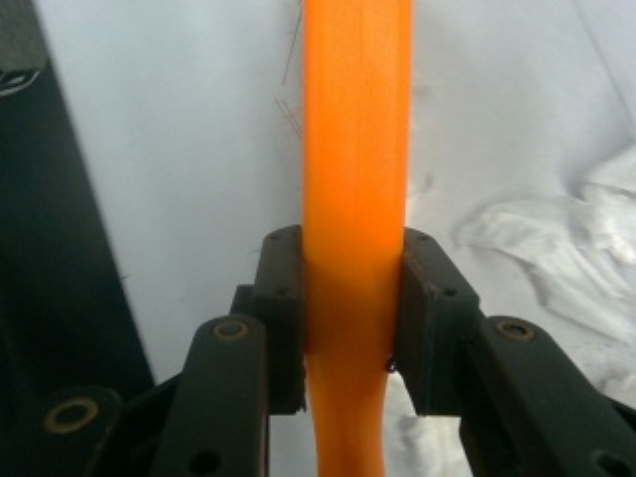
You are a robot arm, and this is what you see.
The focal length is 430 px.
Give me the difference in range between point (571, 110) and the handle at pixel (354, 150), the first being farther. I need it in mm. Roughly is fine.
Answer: 72 millimetres
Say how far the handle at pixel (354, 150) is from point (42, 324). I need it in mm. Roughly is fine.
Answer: 243 millimetres
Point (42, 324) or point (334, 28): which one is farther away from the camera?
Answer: Point (42, 324)
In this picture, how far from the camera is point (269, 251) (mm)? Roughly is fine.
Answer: 96 millimetres
